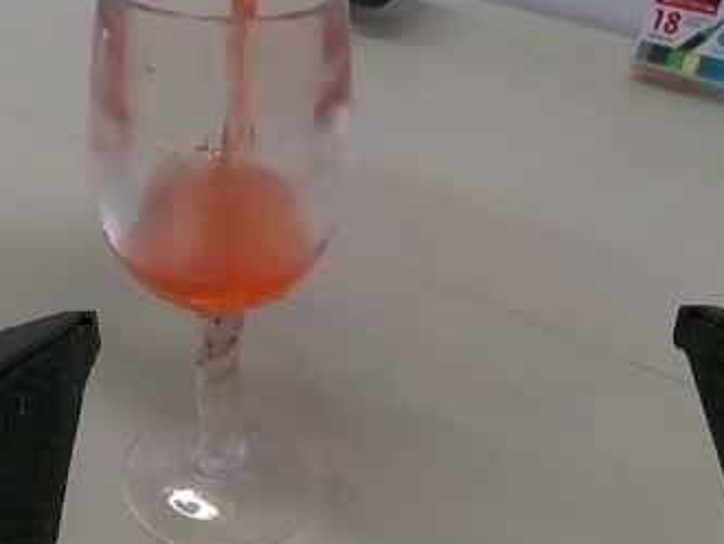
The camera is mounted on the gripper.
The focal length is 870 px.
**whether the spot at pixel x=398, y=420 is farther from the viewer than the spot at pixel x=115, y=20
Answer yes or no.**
Yes

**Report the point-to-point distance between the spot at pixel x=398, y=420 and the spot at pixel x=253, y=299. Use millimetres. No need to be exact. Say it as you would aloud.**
One hundred six millimetres

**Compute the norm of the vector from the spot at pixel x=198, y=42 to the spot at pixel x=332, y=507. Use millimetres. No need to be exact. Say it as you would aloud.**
One hundred sixty-four millimetres

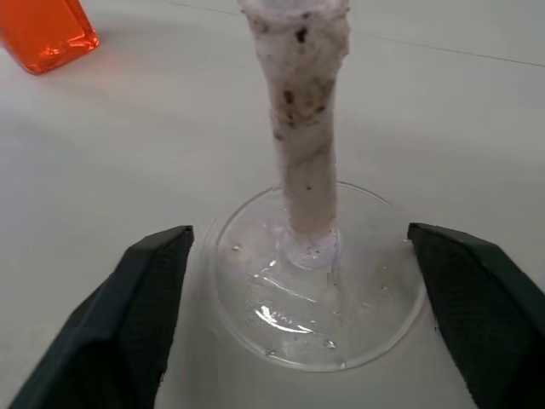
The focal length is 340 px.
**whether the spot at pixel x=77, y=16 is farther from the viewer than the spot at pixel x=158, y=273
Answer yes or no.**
Yes

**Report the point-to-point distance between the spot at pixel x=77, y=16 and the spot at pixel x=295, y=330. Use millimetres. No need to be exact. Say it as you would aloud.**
Two hundred forty-seven millimetres

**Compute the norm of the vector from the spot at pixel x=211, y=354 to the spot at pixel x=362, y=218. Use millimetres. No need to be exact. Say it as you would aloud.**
Sixty-three millimetres

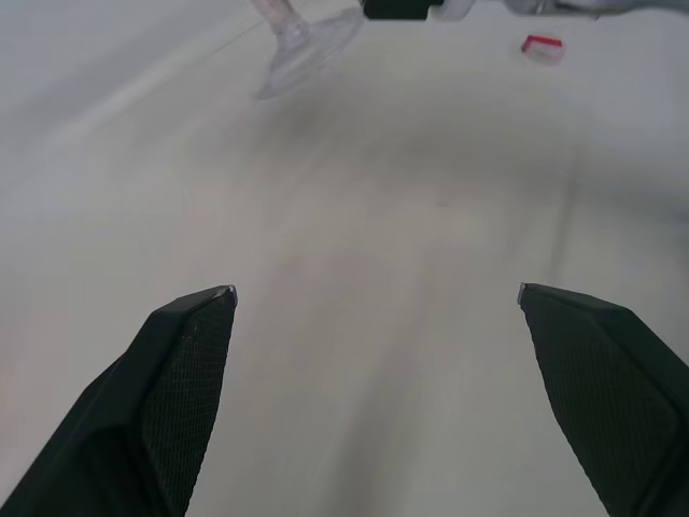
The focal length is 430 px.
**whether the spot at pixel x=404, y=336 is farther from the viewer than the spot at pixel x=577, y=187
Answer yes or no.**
No

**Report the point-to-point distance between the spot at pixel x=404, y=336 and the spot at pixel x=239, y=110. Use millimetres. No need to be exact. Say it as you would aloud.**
Two hundred three millimetres

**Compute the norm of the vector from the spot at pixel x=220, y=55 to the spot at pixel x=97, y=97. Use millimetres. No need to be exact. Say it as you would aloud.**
One hundred millimetres

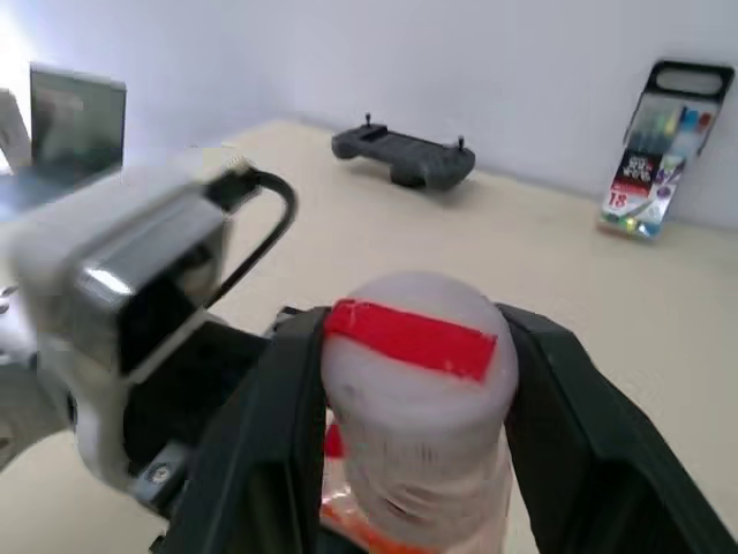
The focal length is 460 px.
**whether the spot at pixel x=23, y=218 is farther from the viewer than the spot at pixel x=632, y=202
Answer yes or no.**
No

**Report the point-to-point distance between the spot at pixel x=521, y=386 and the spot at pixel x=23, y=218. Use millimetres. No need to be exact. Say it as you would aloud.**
One hundred eighteen millimetres

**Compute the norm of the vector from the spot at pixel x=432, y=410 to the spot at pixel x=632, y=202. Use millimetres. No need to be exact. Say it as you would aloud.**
Five hundred sixty-six millimetres

